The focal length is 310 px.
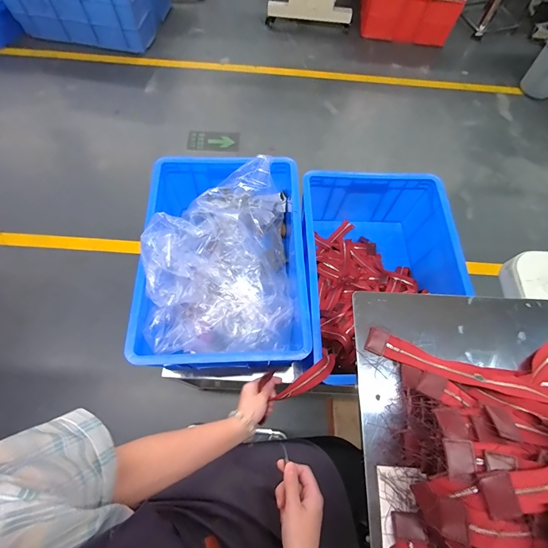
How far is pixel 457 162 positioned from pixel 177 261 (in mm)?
1810

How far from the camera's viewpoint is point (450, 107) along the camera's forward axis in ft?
6.51

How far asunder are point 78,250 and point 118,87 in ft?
3.76

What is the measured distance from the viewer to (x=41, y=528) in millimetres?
206

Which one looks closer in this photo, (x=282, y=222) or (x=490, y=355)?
(x=490, y=355)

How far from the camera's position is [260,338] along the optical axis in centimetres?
73.7

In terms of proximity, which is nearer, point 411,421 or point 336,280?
point 411,421

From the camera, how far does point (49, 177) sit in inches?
73.26

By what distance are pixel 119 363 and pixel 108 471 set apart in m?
1.27

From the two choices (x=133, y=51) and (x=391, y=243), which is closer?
(x=391, y=243)

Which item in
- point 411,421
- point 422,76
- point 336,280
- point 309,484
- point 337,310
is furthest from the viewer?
point 422,76

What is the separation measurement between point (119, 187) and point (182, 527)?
2037 mm

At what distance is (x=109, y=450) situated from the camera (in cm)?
33.6

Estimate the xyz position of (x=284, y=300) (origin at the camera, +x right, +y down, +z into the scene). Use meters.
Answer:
(0.028, 0.071, 0.825)

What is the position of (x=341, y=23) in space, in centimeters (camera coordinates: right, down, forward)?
(47.9, -177.7, 217.4)

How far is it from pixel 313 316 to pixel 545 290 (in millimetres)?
459

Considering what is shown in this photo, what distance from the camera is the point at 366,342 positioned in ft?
1.42

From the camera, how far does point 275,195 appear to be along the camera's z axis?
89.2 cm

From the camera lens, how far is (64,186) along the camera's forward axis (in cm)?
189.2

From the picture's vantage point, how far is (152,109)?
6.385 feet

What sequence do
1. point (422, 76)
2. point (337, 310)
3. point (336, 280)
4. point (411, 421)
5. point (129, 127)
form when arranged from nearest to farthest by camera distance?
1. point (411, 421)
2. point (337, 310)
3. point (336, 280)
4. point (129, 127)
5. point (422, 76)

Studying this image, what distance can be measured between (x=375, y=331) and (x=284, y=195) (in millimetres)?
566

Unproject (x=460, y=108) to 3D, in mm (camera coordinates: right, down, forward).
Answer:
(1214, -1076, 1991)
